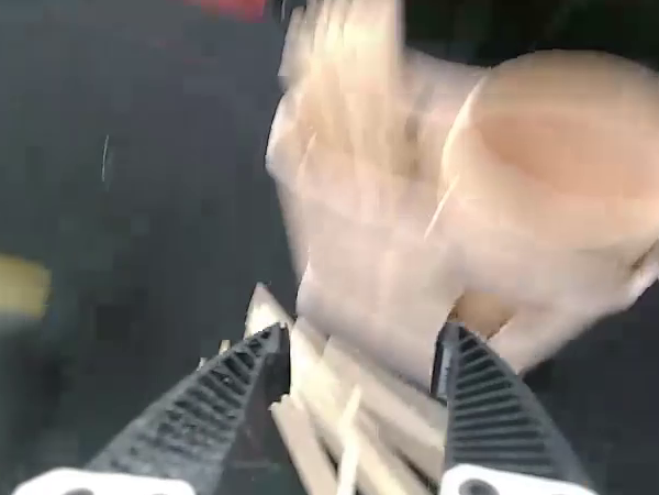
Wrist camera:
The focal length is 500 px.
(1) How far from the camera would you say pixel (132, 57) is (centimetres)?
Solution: 40.8
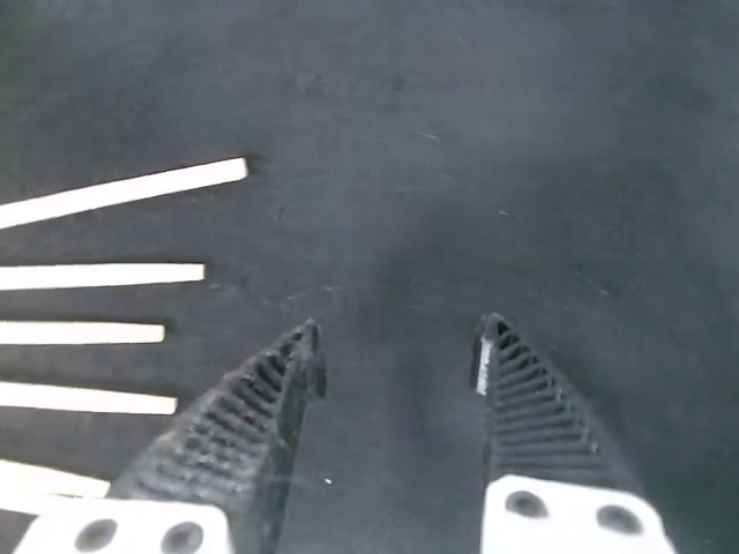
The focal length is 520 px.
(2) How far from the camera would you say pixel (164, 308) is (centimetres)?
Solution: 15.5
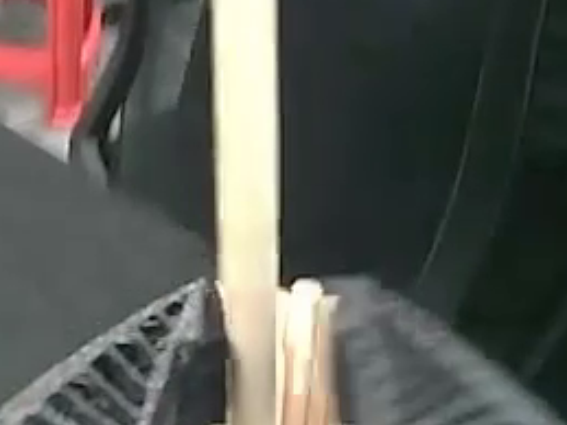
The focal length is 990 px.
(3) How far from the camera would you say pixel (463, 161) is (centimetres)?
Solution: 65.1
